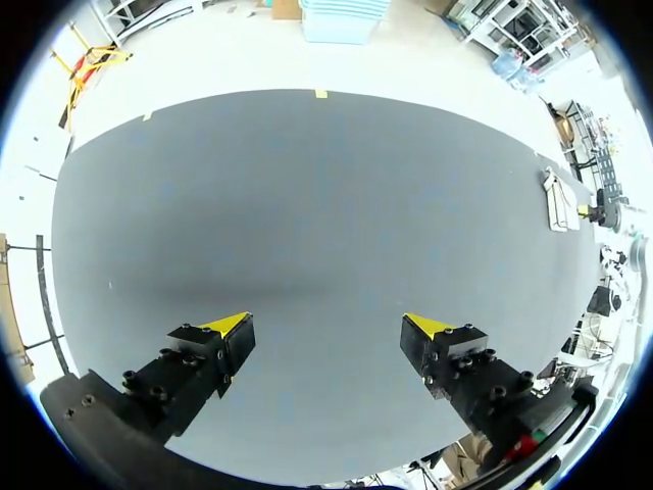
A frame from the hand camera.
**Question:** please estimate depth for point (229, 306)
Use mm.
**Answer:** 222 mm from the camera.

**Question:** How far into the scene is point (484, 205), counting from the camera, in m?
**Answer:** 0.284 m or so.

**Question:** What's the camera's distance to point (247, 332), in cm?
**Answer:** I'd say 9.9 cm.

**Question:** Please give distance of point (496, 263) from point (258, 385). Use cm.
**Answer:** 40.6 cm

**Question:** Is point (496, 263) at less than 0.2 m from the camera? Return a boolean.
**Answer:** False

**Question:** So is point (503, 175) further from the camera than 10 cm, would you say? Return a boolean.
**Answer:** True

